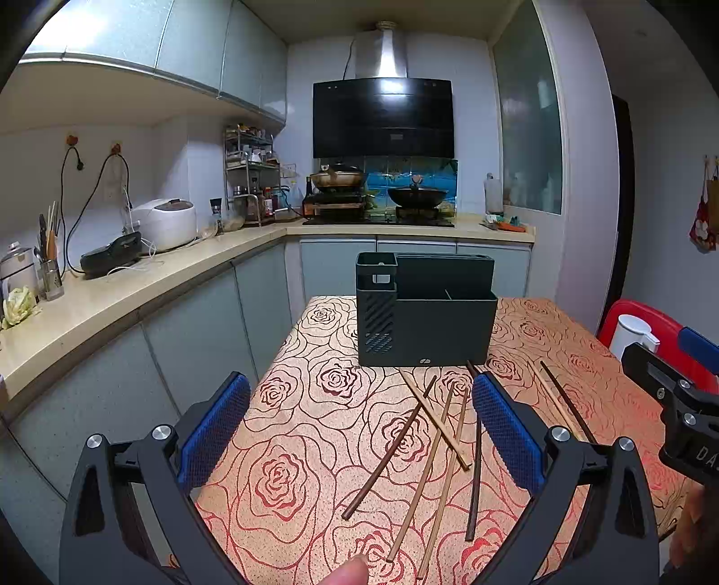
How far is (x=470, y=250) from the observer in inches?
46.32

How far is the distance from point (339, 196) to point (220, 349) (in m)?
0.925

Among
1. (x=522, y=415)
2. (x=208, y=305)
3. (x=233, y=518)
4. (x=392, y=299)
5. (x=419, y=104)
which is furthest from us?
(x=419, y=104)

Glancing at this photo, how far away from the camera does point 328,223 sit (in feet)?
4.306

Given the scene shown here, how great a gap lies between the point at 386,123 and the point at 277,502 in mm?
1721

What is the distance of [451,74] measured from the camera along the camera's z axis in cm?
128.1

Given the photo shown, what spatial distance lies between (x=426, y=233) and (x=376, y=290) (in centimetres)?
89.2

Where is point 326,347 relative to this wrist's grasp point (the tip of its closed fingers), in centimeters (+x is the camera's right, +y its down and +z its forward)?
(-5.6, 5.0, 35.3)

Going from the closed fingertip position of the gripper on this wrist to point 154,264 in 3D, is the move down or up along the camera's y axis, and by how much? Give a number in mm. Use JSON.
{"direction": "up", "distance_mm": 144}

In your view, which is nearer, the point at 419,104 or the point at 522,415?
the point at 522,415

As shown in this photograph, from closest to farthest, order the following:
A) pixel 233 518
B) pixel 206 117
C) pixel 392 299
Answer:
pixel 233 518
pixel 392 299
pixel 206 117

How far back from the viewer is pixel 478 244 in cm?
116.4

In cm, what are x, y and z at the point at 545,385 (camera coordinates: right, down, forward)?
(28.7, 13.3, 34.0)

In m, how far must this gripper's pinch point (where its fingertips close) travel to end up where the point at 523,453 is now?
0.084

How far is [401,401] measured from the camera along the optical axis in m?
0.350

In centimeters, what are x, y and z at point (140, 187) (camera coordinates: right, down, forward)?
(-105.6, -53.6, 94.6)

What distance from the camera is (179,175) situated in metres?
1.009

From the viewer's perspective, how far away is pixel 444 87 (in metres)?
1.239

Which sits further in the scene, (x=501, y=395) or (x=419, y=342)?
(x=419, y=342)

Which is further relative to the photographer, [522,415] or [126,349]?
[126,349]

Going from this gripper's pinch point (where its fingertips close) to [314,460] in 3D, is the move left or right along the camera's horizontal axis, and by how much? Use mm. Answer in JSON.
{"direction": "left", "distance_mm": 48}

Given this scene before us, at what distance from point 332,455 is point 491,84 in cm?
207.5

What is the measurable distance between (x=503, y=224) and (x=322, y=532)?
1394mm

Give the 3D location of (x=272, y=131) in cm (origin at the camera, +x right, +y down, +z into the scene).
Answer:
(-58.6, -112.8, 155.6)

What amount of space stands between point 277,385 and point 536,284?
1.186 metres

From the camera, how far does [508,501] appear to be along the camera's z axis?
18.8 centimetres

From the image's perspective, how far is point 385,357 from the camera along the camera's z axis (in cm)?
41.9
